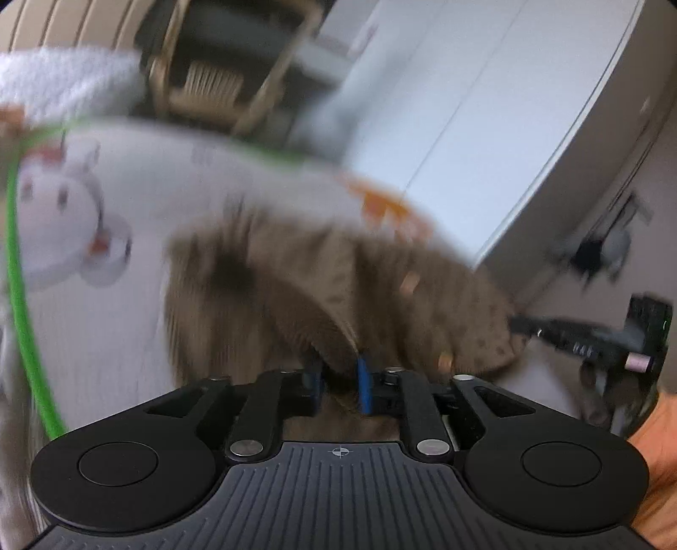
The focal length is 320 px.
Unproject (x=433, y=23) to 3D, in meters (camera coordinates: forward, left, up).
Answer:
(0.927, -0.373, 1.015)

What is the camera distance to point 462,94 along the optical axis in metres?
0.869

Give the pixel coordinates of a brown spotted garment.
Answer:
(296, 279)

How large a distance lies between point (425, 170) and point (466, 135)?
194 mm

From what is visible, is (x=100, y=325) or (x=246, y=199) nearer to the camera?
(x=100, y=325)

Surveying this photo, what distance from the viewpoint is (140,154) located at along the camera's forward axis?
30.4cm

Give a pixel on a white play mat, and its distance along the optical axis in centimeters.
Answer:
[106,296], 19.3 centimeters

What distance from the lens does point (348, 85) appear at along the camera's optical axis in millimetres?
1353

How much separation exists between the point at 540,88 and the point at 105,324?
1.031 metres

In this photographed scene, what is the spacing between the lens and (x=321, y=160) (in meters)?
1.503

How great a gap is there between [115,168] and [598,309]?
144.8cm

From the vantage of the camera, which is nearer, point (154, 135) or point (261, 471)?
point (261, 471)

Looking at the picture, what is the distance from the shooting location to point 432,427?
0.067 metres

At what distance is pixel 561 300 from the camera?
109.4 cm

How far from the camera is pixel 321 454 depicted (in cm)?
5.9

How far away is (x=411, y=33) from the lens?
40.37 inches

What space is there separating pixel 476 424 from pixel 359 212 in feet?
1.383

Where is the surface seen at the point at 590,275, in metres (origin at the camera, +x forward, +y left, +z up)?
(0.983, -0.999, 0.008)
